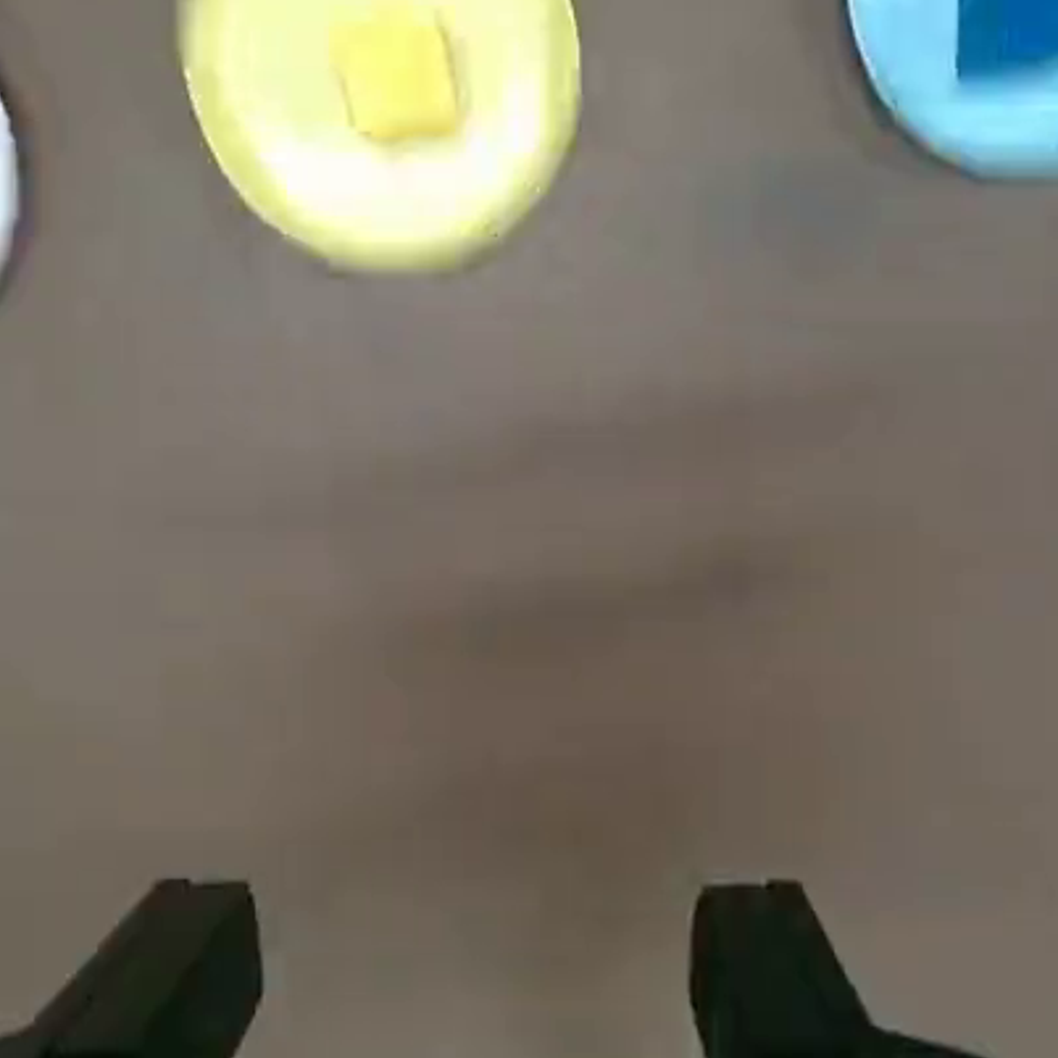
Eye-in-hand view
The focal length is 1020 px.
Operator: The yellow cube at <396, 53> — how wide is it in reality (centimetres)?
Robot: 4.8 cm
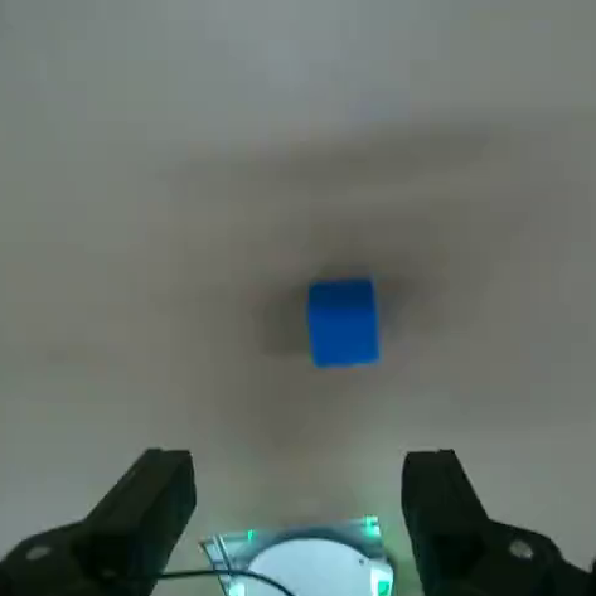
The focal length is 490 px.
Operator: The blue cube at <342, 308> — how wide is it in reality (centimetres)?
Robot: 4.8 cm
